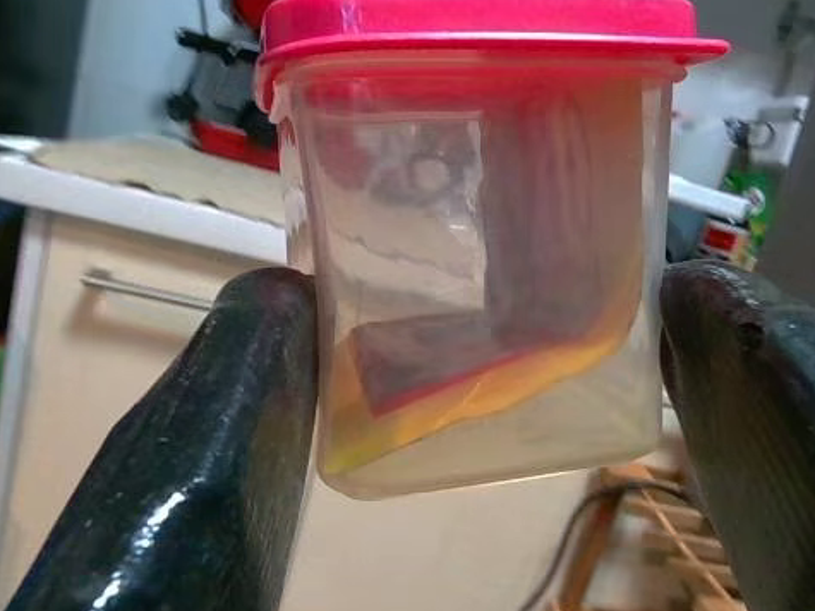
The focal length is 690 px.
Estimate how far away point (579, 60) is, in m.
0.090
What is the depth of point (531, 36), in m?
0.086
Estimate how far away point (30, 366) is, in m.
0.652
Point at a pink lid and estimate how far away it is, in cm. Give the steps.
Location: (479, 16)
Edge pixels: (262, 39), (692, 13)
Span in the image = √((692 − 262)² + (39 − 13)²) = 431 px
Real span ≈ 5.7 cm
Distance = focal length × real span / span in the image = 690 × 5.7 / 431 = 9.1 cm
